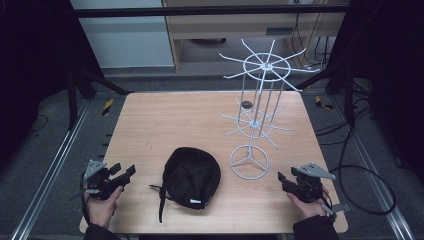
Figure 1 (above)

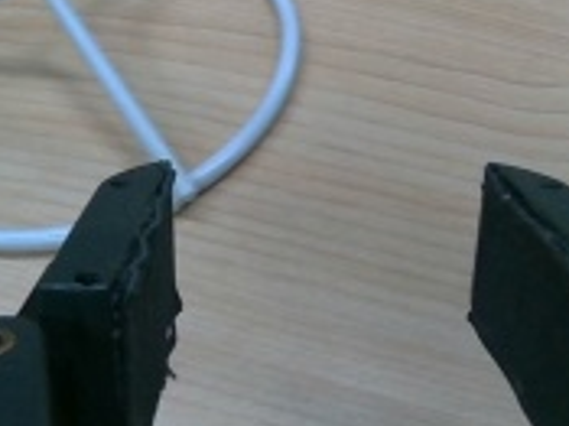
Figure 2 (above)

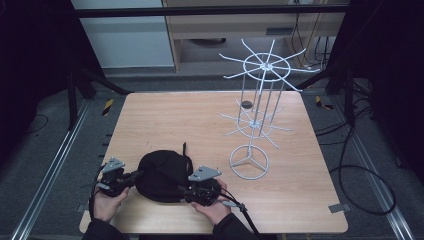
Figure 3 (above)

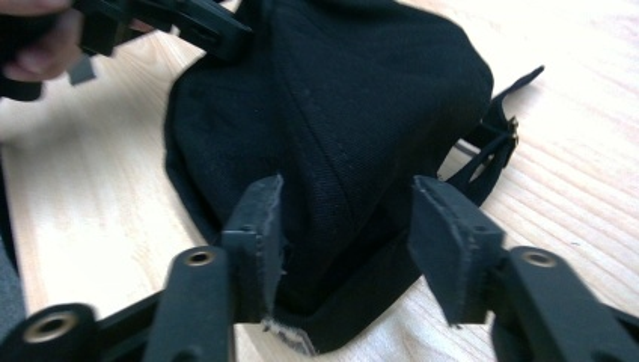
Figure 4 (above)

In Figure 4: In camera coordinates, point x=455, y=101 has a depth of 13.2 cm.
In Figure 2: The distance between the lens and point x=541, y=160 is 18.1 cm.
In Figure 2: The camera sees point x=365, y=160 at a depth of 18.3 cm.
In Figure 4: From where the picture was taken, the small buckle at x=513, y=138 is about 17.7 cm away.
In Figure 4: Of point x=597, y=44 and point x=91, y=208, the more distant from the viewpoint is point x=597, y=44.
